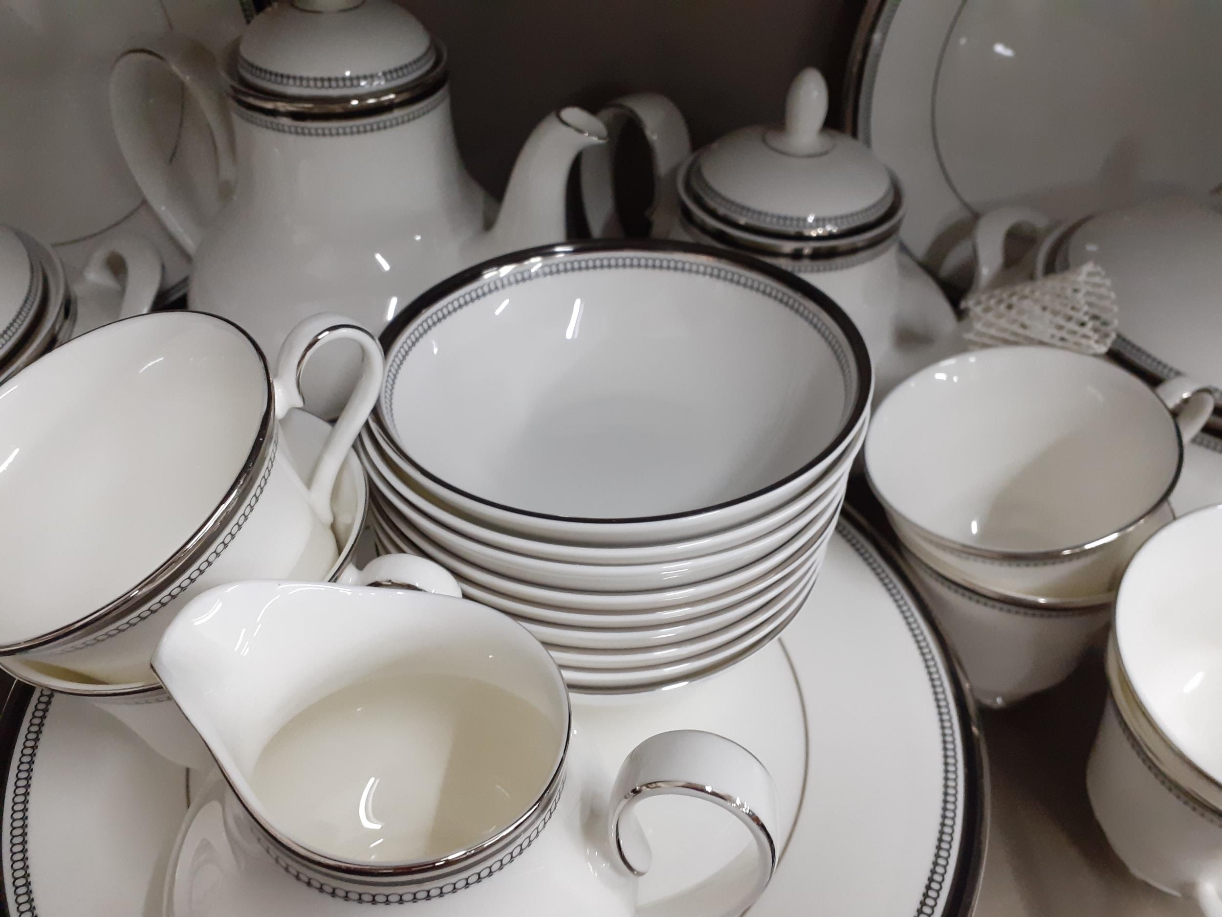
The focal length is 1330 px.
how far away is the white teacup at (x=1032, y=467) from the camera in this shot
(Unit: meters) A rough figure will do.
0.39 meters

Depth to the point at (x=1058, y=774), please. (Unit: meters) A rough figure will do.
0.34 meters

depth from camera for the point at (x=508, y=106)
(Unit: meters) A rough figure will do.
0.42 meters

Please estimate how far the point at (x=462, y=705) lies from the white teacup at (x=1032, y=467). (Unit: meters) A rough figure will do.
0.20 meters

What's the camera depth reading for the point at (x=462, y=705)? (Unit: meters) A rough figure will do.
0.28 meters

